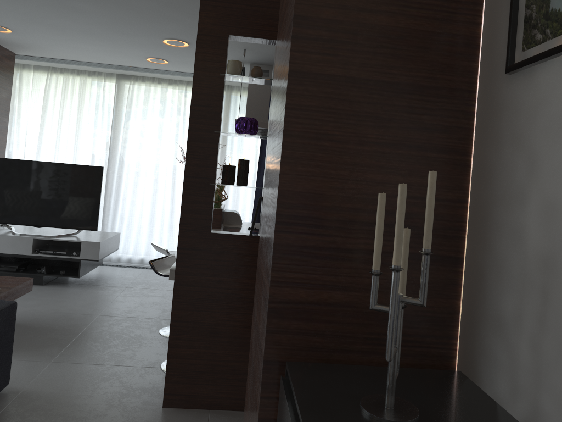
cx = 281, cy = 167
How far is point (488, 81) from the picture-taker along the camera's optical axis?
106 centimetres

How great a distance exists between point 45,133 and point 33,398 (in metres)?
4.65

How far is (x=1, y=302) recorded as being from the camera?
105 inches

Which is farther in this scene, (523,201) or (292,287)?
(292,287)

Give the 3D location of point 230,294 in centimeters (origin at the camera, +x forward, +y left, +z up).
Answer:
(272, 28, -71)

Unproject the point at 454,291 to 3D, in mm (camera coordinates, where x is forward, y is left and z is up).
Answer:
(1089, -390, -278)

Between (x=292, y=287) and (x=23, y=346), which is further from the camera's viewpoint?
(x=23, y=346)

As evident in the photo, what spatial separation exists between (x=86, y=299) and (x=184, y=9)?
2.89 meters

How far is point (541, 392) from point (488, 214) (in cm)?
35

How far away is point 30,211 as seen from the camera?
17.1 feet

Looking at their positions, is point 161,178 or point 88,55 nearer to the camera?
point 88,55

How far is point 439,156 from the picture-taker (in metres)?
1.09

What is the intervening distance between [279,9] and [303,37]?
1.81 m

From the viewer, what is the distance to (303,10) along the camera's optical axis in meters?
1.07

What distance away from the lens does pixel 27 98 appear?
21.4 feet

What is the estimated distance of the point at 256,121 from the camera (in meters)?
2.75

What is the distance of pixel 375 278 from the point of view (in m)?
0.86

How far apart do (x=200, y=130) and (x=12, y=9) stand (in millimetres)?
2567

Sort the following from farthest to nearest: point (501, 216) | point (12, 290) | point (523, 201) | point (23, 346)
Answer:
point (12, 290) → point (23, 346) → point (501, 216) → point (523, 201)

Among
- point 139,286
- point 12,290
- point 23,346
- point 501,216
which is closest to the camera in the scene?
point 501,216

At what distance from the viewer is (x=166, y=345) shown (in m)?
3.64

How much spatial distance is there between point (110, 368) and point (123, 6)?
2643 mm

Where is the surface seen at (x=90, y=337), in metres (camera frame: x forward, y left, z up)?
(3.67, 1.44, -1.28)
